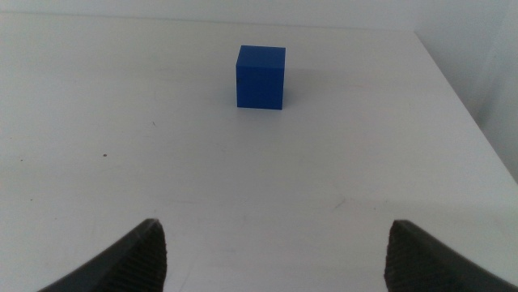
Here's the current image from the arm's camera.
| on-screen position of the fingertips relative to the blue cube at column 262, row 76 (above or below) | below |
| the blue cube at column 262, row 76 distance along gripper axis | 11.3 inches |
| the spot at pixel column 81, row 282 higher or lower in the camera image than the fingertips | lower |
